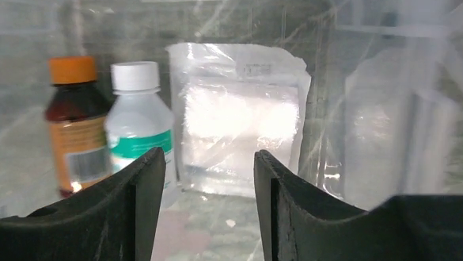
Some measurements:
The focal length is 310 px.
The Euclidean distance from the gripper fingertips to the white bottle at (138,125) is 6.7cm.
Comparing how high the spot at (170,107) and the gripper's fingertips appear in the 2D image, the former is higher.
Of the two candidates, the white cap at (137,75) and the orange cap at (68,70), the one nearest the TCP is the white cap.
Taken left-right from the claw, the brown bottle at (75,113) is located 9.2cm to the left.
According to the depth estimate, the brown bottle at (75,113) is 20.2cm from the camera.
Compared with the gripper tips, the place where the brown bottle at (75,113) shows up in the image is higher.
